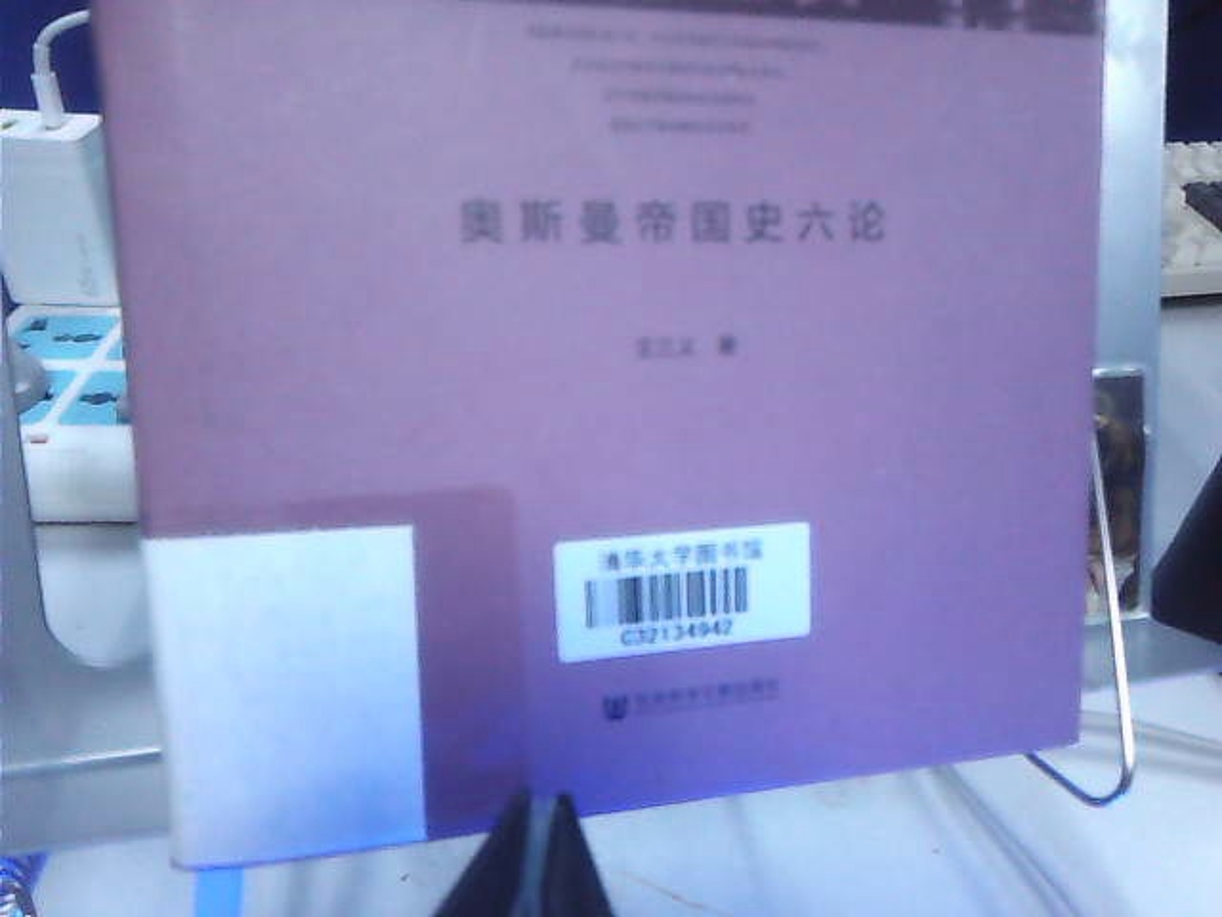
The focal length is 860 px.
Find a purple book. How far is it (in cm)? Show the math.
Pixel: (611, 383)
Opposite edges: (134, 433), (1089, 433)
Span in the image = 1089 - 134 = 955 px
Real span ≈ 14.7 cm
Depth = focal length · real span / span in the image = 860 · 14.7 / 955 = 13.2 cm
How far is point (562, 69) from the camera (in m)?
0.119
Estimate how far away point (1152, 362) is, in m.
0.204
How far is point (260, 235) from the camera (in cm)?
11.3
